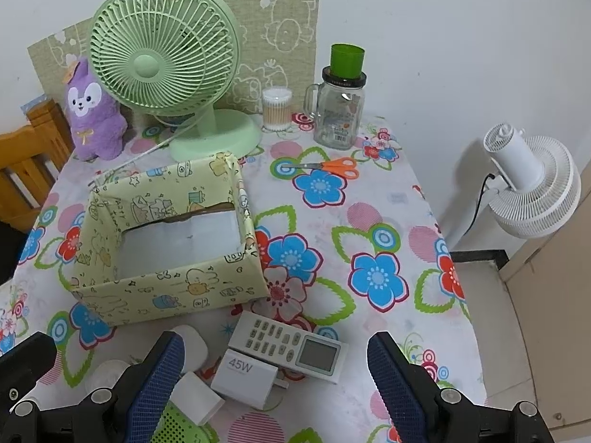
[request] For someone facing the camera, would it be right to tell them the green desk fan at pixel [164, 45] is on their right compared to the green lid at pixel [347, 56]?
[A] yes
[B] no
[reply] [A] yes
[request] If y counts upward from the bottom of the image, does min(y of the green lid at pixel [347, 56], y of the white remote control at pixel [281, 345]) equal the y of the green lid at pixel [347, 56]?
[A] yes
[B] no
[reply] [B] no
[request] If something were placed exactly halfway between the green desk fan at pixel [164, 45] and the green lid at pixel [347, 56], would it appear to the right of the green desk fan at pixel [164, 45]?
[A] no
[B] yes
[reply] [B] yes
